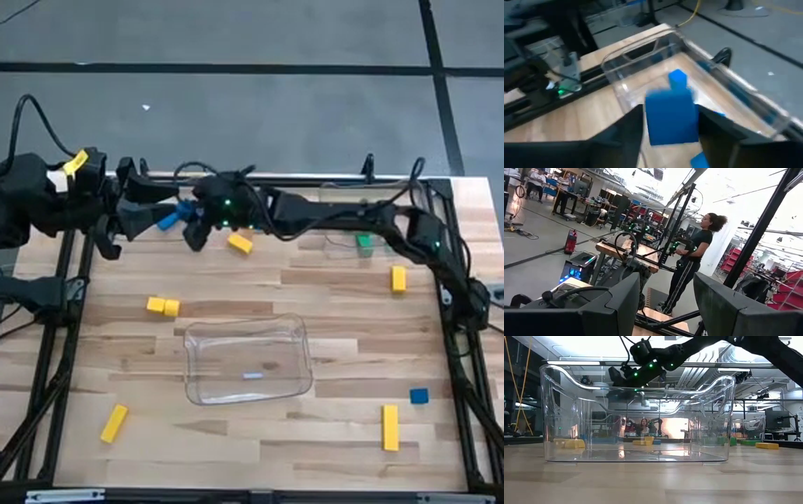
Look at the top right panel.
Please report the distance between the lens and the blue block @ (671, 116). Measure in centimeters. 8.9
Please report the distance between the lens and point (600, 88). Measure in centimeters. 38.4
Please report the distance between the lens and point (708, 19). Measure in centimeters. 226.2
Please report the distance between the lens and point (515, 17). Measure in centimeters. 58.6
Please report the distance between the lens and point (645, 136). Measure in centimeters. 27.8
Please report the distance between the lens and point (767, 120). Measure in centimeters. 25.7
